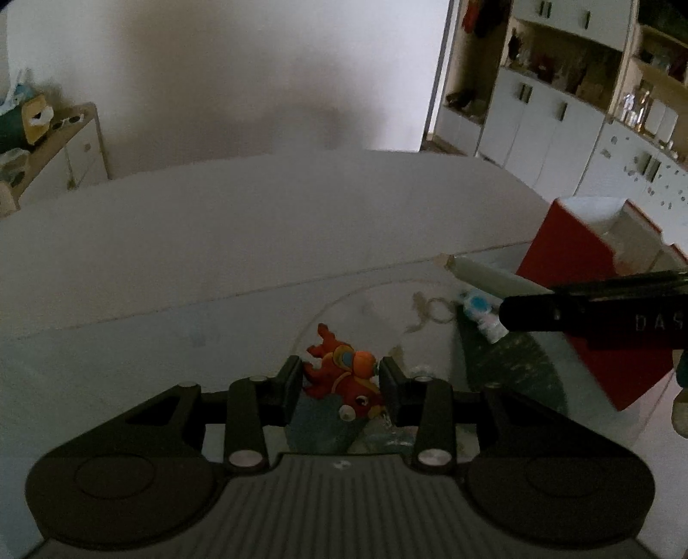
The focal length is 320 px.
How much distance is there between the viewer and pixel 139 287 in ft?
0.867

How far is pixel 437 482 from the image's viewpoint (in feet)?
0.163

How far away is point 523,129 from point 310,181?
2243mm

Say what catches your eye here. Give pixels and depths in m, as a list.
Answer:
- tabletop (215, 301): 0.266 m

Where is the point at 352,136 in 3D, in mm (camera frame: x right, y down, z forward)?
(42, -592, 1185)

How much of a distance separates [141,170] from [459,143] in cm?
257.8

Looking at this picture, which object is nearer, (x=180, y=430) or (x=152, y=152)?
(x=180, y=430)

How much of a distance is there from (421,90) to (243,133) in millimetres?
729

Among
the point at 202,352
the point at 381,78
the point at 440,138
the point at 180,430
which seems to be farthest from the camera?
the point at 440,138

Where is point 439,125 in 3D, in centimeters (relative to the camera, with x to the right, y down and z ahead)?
(95.0, -156.0, 275.8)

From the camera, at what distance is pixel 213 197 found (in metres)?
0.382

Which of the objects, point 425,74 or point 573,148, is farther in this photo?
point 573,148

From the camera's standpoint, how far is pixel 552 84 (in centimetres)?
172.0

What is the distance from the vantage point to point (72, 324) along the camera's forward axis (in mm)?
222

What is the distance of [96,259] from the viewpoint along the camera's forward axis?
283mm

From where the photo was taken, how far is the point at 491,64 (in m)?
2.158

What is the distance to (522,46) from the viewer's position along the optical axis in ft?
5.631

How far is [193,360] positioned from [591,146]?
2.254 meters
